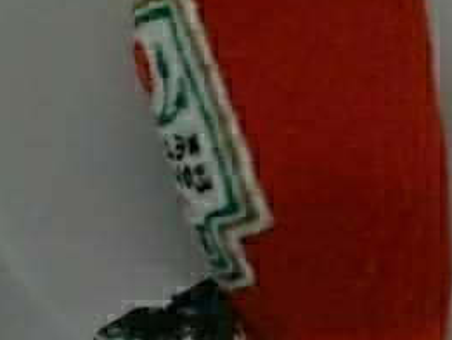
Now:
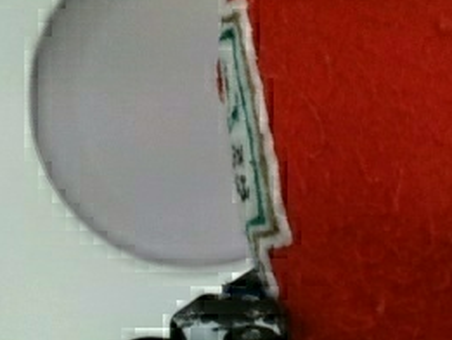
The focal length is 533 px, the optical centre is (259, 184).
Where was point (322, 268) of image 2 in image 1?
moved
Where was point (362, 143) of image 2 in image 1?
moved
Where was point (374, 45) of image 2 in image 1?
moved
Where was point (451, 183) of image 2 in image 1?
moved
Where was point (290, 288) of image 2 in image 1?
moved
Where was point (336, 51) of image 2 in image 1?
moved
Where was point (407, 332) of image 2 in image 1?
moved
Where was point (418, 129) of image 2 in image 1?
moved
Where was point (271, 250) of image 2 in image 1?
moved
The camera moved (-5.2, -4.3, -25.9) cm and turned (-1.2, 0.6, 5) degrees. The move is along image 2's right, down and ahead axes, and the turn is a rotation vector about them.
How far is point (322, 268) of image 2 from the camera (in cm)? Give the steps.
Match in image 1: it moved, so can't triangulate
Depth ≈ 12.4 cm
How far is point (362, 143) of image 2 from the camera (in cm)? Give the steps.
Match in image 1: it moved, so can't triangulate
Depth ≈ 11.8 cm
